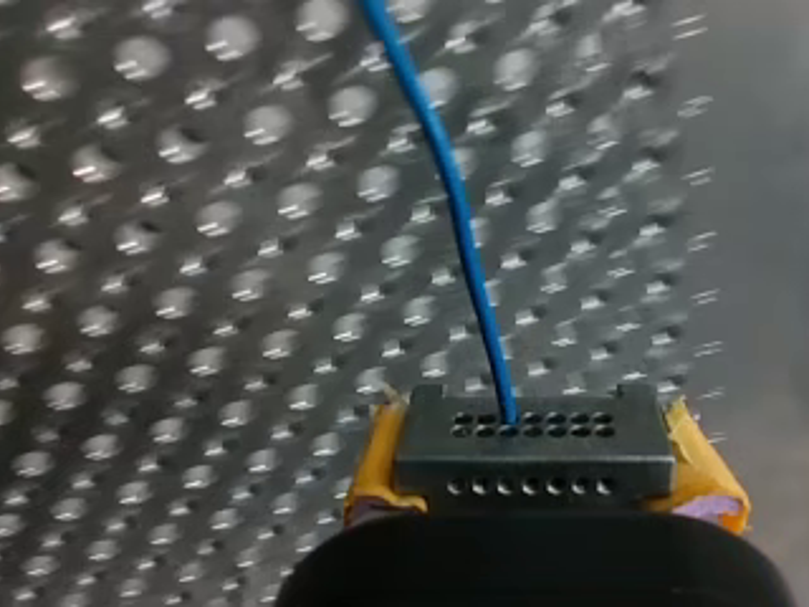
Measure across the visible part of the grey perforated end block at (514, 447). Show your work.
Physical size ~ 3.9 cm
Opposite edges: (398, 447), (668, 447)
Apparent size = 668 - 398 = 270 px
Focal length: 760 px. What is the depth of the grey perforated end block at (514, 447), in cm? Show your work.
Depth = focal length * physical size / apparent size = 760 * 3.9 / 270 = 11.0 cm
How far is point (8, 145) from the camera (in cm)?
17.0
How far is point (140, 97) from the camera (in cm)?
16.9
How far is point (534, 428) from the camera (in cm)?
11.5
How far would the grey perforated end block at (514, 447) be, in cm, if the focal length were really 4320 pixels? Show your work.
Depth = focal length * physical size / apparent size = 4320 * 3.9 / 270 = 62.4 cm
